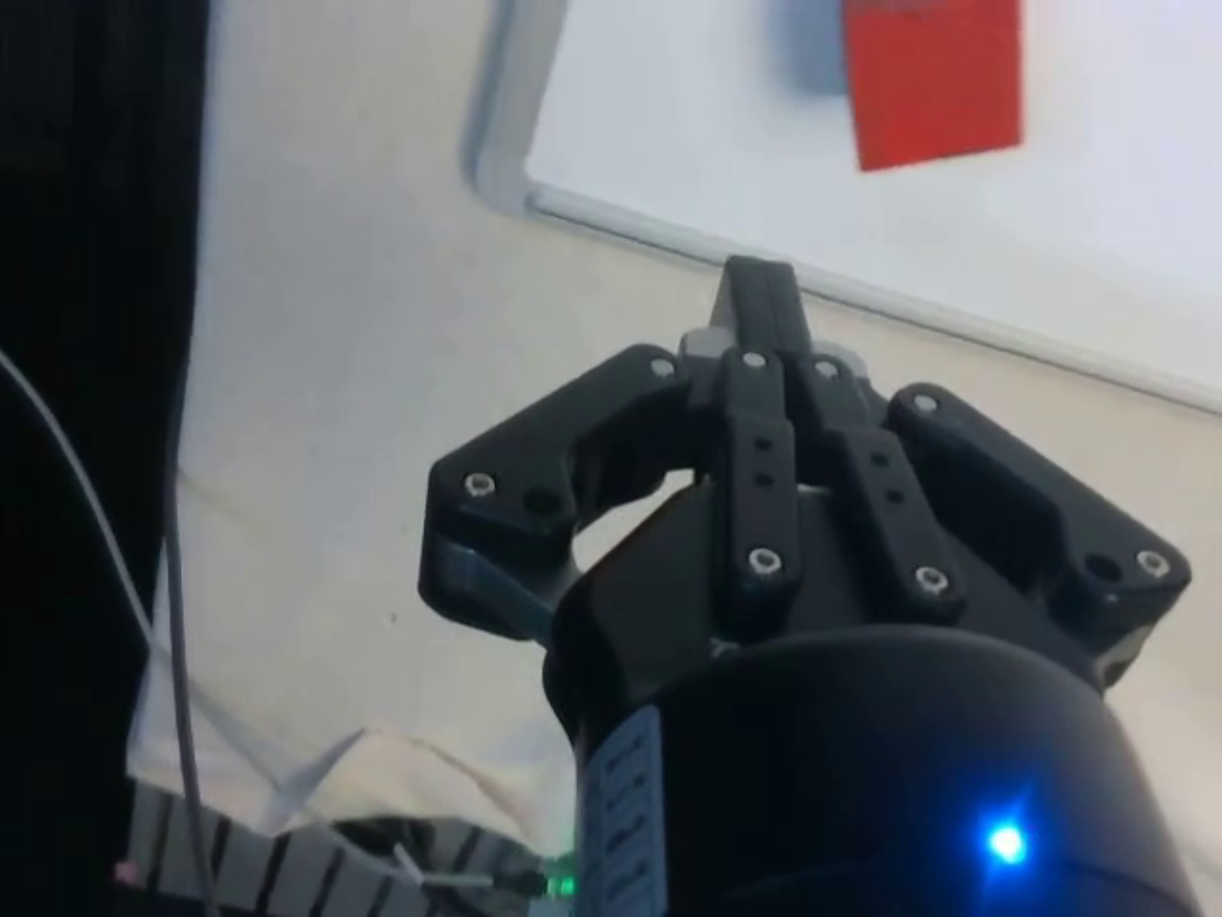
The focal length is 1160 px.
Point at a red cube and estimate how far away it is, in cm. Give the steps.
Pixel: (930, 75)
Edge pixels: (848, 85), (1022, 85)
Apparent size = 1022 - 848 = 174 px
Physical size ≈ 4.9 cm
Depth = focal length * physical size / apparent size = 1160 * 4.9 / 174 = 32.7 cm
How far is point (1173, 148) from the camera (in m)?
0.407
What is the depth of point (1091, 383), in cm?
48.6
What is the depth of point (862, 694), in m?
0.115
